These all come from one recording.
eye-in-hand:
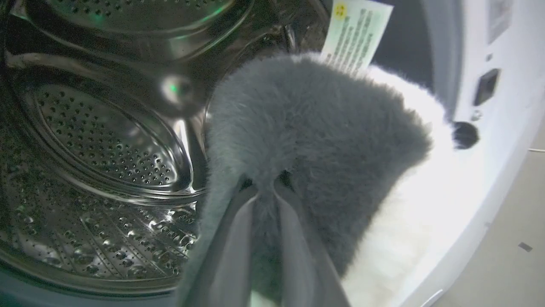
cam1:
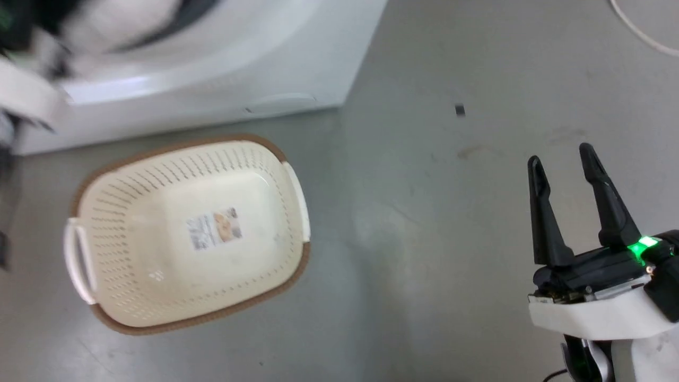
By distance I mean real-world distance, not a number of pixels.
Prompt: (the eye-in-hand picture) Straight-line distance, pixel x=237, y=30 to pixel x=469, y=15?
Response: Roughly 0.368 metres

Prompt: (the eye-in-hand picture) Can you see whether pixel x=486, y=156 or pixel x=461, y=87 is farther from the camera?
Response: Pixel x=486, y=156

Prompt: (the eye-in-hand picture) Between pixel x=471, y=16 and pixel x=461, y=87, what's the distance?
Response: Roughly 0.041 metres

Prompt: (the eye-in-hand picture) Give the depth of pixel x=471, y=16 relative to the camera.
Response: Roughly 0.105 metres

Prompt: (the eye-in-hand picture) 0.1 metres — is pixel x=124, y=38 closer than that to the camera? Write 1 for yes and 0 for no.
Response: 0

